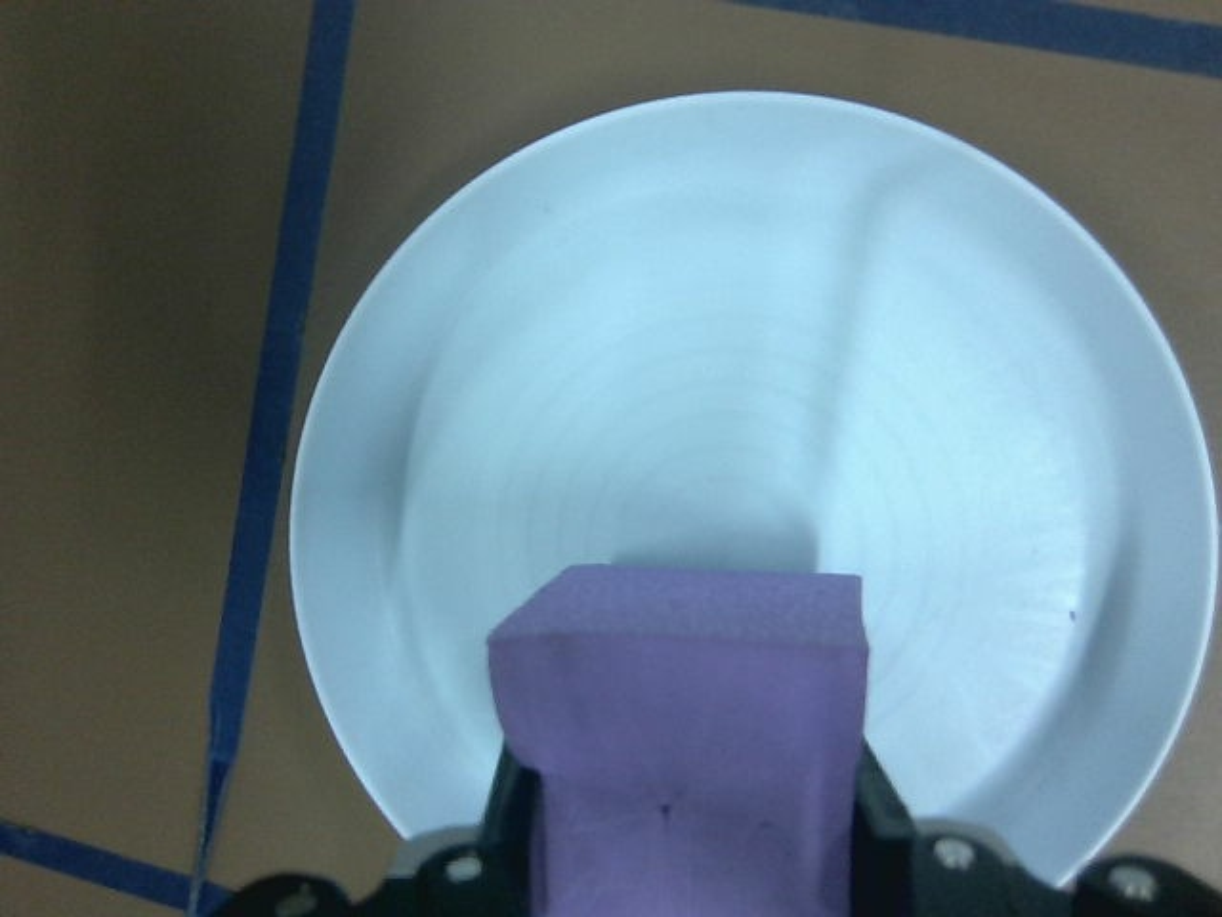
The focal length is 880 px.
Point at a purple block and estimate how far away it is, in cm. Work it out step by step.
Pixel: (684, 705)
Endpoints: (506, 741), (862, 741)
Size in the image = 862 - 506 = 356 px
True size ≈ 5.3 cm
Distance from the camera = focal length × true size / size in the image = 880 × 5.3 / 356 = 13.1 cm
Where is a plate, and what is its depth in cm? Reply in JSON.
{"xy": [722, 329], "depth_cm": 19.2}
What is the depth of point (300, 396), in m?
0.21
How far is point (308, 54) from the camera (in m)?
0.20
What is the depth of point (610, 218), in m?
0.19
